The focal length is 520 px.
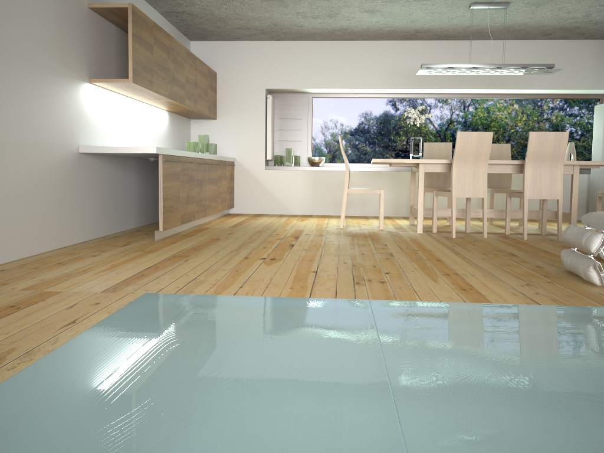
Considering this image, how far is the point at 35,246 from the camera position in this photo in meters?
3.71

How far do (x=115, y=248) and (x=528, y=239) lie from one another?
12.3ft

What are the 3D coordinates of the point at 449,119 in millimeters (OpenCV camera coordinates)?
(2165, -1344, 7691)

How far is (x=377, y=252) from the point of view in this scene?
159 inches

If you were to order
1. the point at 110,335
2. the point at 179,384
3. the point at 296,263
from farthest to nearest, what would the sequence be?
the point at 296,263
the point at 110,335
the point at 179,384

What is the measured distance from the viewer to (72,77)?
13.7 feet

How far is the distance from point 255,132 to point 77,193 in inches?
139

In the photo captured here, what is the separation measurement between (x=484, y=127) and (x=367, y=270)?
5179 mm

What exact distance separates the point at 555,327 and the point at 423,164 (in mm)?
3362

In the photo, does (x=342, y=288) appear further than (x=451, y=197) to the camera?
No

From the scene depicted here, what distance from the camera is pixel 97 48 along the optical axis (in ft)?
15.1

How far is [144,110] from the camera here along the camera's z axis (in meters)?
5.73

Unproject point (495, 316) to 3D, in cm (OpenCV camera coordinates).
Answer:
(84, 46, 226)

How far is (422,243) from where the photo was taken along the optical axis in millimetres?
4609

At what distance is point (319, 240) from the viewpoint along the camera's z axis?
467 cm

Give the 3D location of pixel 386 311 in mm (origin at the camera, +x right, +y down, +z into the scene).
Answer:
(376, 445, 2321)

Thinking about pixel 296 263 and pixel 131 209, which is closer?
pixel 296 263

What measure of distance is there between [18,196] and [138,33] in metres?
1.83

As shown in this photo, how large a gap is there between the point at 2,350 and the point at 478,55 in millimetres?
6925

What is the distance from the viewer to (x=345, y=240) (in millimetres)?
4742

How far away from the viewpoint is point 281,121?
7802 millimetres

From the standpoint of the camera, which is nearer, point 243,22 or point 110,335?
point 110,335

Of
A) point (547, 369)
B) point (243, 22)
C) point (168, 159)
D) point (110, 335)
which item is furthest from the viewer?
point (243, 22)
